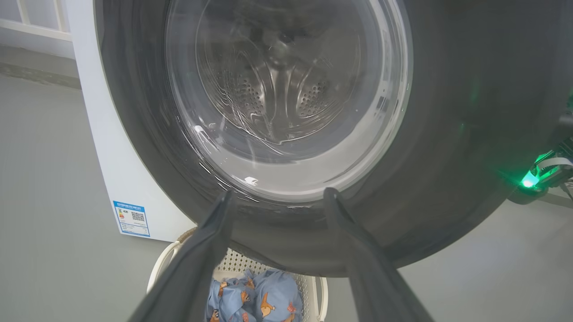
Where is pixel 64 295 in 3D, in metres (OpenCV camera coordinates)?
(-0.424, 0.265, 0.396)

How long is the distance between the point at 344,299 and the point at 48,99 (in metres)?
1.40

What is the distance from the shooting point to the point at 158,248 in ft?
1.72

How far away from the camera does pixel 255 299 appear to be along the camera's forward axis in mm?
423

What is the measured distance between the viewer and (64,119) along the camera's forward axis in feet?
2.75

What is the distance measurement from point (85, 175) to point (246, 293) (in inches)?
24.05

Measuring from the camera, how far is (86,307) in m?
0.39

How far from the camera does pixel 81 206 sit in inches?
21.91

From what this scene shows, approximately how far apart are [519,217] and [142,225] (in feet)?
5.46

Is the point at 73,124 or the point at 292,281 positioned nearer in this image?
the point at 292,281

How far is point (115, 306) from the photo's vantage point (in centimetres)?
40.8

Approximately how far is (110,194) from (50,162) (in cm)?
42.4

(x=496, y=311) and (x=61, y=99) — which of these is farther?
(x=61, y=99)

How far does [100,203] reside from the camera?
57.9 centimetres

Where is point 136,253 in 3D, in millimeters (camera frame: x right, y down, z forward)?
(-345, 223, 501)

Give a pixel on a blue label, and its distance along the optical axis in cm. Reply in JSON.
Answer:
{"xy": [132, 217], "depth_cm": 47.4}

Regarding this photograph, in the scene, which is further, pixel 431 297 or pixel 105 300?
pixel 431 297

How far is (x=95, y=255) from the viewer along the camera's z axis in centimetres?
47.2
